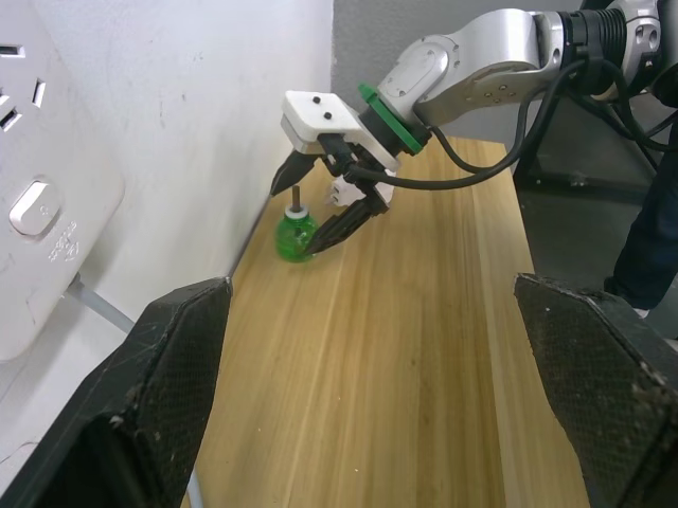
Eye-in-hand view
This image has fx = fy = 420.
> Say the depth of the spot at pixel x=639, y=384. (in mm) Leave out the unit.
62
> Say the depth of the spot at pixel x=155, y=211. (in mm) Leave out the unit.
260
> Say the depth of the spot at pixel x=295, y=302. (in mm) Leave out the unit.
379
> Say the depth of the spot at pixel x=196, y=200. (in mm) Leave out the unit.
312
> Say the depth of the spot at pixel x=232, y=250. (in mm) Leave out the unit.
398
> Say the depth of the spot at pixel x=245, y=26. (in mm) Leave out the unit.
339
